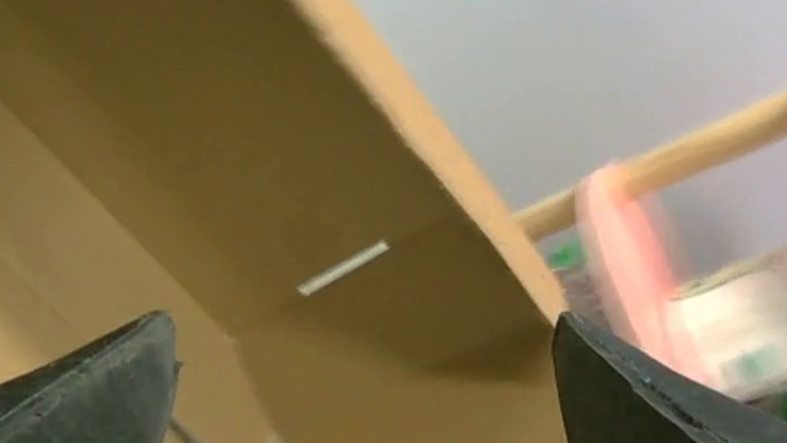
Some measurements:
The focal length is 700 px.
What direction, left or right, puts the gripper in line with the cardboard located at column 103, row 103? That's left.
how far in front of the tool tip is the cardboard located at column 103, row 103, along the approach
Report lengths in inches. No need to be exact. It's 7in.
